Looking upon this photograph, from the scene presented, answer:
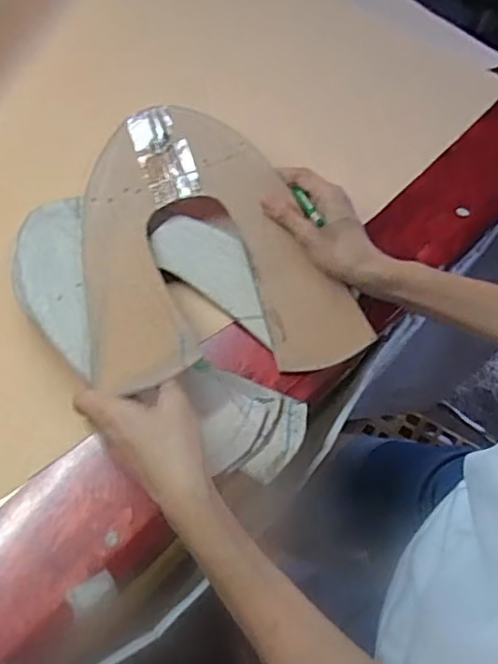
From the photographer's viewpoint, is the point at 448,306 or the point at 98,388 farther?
the point at 448,306

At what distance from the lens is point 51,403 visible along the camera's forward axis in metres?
0.501

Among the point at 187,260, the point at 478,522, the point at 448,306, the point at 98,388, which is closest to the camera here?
the point at 478,522

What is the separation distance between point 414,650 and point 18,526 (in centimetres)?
28.4

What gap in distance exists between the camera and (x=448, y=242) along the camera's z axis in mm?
566

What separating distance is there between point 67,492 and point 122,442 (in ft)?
0.308

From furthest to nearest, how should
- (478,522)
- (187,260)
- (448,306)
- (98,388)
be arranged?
1. (187,260)
2. (448,306)
3. (98,388)
4. (478,522)

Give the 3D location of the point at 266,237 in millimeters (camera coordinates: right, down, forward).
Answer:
(15, -82, 530)

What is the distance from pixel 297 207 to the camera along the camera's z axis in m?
0.526

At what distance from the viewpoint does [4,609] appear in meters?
0.408

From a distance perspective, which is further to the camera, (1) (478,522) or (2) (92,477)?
(2) (92,477)

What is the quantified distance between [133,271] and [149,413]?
0.171 m

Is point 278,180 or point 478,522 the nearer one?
point 478,522

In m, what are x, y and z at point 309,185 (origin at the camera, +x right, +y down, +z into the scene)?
(0.052, -0.125, 0.526)

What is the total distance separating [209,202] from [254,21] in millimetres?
480

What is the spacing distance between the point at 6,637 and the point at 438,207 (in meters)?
0.503

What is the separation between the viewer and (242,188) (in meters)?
0.542

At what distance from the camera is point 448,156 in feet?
2.019

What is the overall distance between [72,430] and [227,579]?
0.671 feet

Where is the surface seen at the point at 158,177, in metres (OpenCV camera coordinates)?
(-0.081, -0.138, 0.553)

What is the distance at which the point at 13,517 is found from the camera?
0.440 metres

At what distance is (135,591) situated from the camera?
0.435 m

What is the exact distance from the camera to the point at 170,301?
511 millimetres
